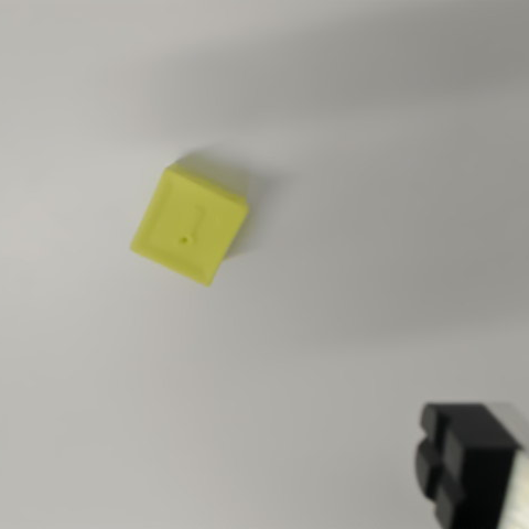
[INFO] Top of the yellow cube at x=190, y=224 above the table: 2.1 inches
